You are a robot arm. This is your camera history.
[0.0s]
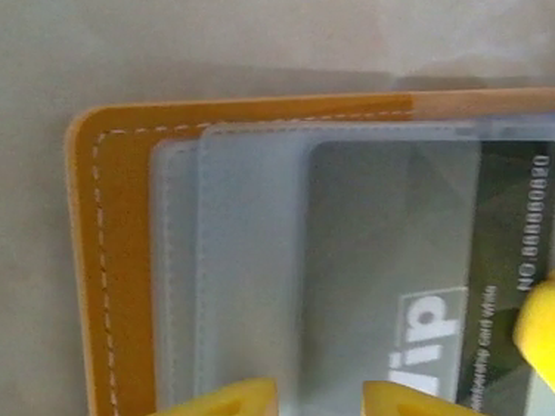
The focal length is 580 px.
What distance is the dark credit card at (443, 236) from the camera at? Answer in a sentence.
The camera is 10.5 centimeters from the dark credit card at (443, 236).
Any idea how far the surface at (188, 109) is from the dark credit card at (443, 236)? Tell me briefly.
~5.2 centimeters
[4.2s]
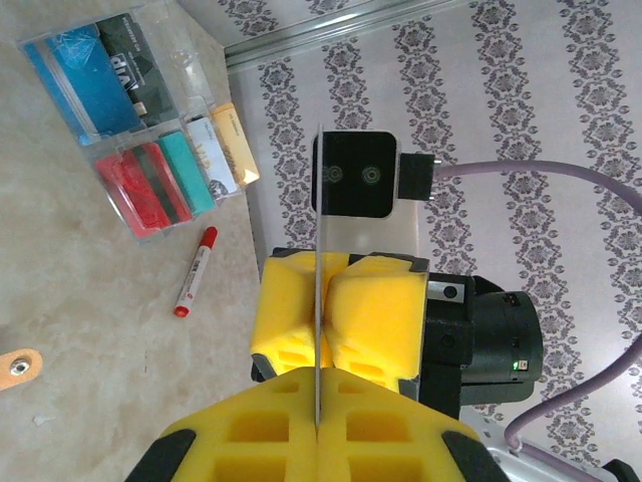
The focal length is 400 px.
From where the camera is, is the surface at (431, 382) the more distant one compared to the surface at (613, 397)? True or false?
False
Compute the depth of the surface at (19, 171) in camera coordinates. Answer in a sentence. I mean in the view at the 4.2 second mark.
I'd say 29.3 centimeters.
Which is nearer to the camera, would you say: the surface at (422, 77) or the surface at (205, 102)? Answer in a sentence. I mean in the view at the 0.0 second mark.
The surface at (205, 102) is closer.
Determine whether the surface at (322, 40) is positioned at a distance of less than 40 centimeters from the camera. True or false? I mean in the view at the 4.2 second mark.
False
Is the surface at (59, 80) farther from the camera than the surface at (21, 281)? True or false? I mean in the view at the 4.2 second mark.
True
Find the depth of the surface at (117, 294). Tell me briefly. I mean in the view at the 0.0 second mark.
Roughly 8.5 centimeters from the viewpoint.
